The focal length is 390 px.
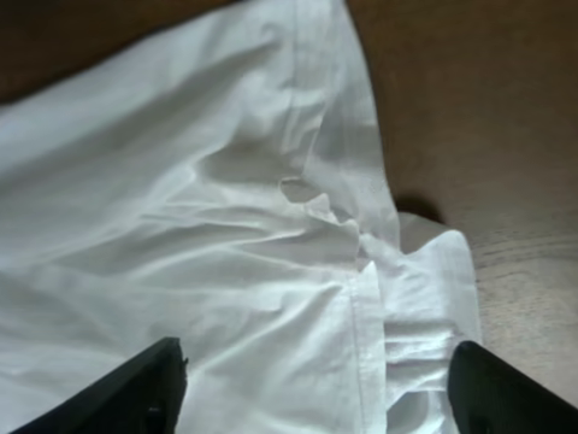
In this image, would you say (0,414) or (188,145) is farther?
(0,414)

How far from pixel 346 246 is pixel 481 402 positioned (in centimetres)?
17.9

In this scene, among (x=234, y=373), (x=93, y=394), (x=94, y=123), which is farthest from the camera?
(x=234, y=373)

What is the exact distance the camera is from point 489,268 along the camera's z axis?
0.252 metres

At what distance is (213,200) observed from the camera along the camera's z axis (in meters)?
0.250

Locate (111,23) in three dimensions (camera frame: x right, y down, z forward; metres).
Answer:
(-0.098, -0.108, 0.223)

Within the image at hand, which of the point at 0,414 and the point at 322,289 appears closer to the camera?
the point at 322,289

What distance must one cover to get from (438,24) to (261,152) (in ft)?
0.405

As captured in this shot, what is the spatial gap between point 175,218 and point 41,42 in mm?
123

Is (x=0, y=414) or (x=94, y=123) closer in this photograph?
(x=94, y=123)

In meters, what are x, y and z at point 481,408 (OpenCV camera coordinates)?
(0.039, 0.039, 0.076)

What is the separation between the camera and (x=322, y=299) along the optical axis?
267 millimetres

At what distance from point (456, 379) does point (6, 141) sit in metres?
0.278

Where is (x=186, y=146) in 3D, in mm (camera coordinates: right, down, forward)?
(-62, -43, 241)

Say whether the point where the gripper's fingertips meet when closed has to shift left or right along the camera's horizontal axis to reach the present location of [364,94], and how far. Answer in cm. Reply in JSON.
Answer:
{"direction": "right", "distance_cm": 3.7}

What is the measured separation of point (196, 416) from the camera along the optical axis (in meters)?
0.305

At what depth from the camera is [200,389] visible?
0.297 meters

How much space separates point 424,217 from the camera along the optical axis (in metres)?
0.244

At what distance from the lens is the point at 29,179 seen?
25.5cm

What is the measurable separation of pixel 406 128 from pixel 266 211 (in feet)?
0.327

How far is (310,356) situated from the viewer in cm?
28.2

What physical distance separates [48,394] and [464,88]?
0.363 metres

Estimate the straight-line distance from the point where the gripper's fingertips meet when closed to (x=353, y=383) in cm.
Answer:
21.6

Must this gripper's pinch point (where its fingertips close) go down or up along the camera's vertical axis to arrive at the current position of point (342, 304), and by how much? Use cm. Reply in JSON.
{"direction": "down", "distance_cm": 2.5}

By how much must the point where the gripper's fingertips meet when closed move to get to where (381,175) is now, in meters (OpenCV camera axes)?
(0.050, -0.060, 0.143)

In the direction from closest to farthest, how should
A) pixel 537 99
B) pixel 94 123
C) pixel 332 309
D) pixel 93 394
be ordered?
pixel 93 394, pixel 537 99, pixel 94 123, pixel 332 309

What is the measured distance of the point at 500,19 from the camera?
8.10 inches
